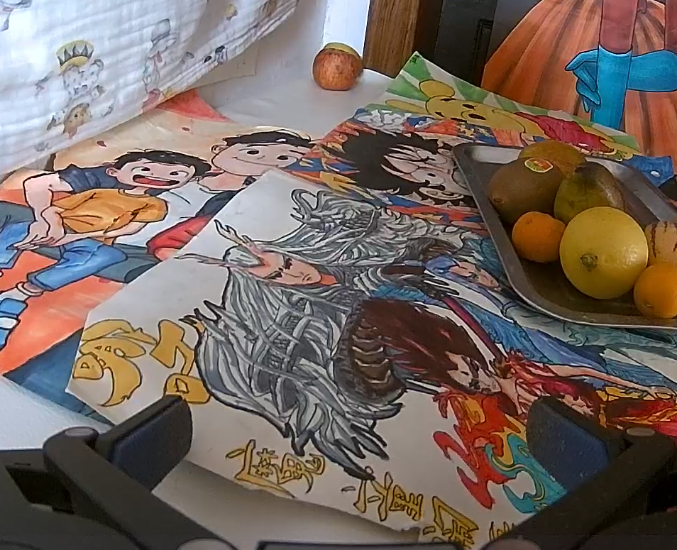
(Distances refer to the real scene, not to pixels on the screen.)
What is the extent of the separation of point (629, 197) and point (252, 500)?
44.0 cm

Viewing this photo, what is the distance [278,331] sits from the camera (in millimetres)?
222

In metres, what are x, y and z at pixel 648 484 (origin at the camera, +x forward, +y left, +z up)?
(0.069, -0.049, -0.034)

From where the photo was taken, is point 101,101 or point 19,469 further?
point 101,101

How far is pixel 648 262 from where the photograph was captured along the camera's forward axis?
0.910 ft

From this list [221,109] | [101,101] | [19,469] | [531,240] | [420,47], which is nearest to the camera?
[19,469]

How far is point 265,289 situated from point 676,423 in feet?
0.67

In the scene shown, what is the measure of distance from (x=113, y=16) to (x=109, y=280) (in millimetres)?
204

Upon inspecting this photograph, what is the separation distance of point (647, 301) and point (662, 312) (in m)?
0.01

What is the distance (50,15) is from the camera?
0.856ft

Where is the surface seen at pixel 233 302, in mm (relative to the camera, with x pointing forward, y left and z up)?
(236, 48, -13)

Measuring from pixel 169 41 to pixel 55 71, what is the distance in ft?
0.43

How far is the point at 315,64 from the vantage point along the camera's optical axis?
2.196ft

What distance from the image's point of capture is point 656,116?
2.919ft

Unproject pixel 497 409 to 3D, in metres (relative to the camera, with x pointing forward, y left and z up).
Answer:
(0.198, -0.063, -0.053)

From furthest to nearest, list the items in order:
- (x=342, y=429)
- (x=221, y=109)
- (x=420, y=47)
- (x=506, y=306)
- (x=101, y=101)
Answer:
(x=420, y=47), (x=221, y=109), (x=101, y=101), (x=506, y=306), (x=342, y=429)

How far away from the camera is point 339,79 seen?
669 millimetres

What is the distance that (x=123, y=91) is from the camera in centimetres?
36.1

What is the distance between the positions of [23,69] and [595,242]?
0.35 m

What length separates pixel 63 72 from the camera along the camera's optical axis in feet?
0.94

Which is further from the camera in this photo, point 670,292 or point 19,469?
point 670,292

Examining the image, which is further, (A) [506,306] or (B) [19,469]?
(A) [506,306]

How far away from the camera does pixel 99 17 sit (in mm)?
302
